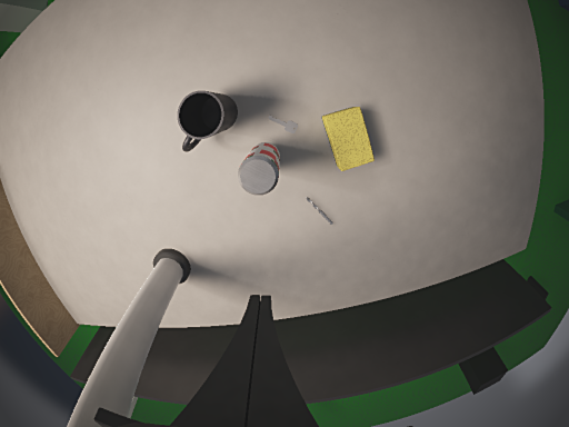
Operator: Compute the depth of the mug at (205, 116) in camera coordinates.
Robot: 40.1 cm.
Operator: Depth check: which is nearer the camera, the sponge at (348, 138) or the can at (260, 169)?
Robot: The can.
Operator: Estimate depth: the key at (287, 125).
Robot: 41.1 cm.
Operator: Which lies at the greater depth: the surface at (452, 58) or the surface at (113, 287)?
Robot: The surface at (113, 287).
Operator: Which of the surface at (467, 237) and the surface at (258, 135) is the camera farther from?
Robot: The surface at (467, 237).
Operator: Is the surface at (183, 316) nearer to the camera than the surface at (546, 229), or the other way round?
Robot: The surface at (183, 316).
Operator: What's the distance to the surface at (309, 142) from the camera position?
Robot: 42.6 cm.
Operator: Based on this photo, what's the distance between the surface at (183, 316) and the mug at (205, 116)?
Robot: 51.1 cm.
